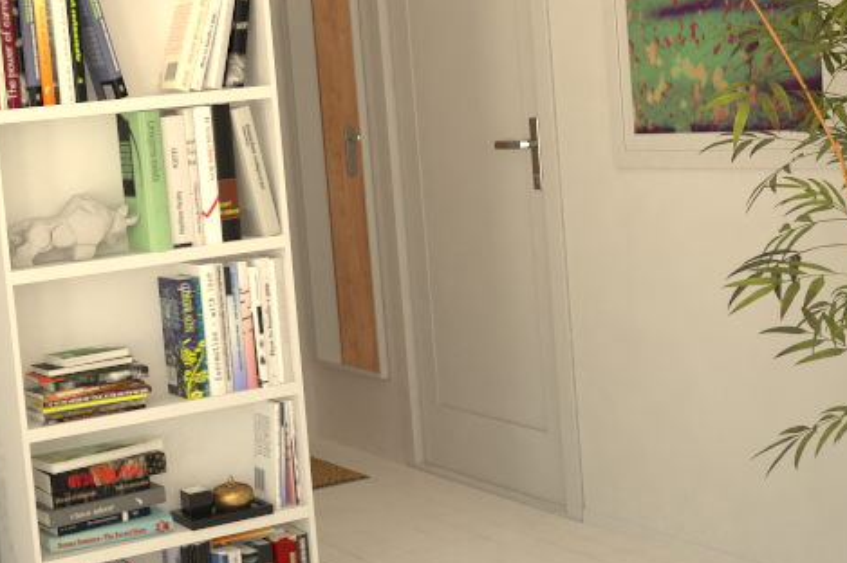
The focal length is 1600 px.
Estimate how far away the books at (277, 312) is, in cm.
393.8
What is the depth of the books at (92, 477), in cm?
375.5
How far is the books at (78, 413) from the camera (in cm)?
372.1
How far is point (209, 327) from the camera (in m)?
3.844
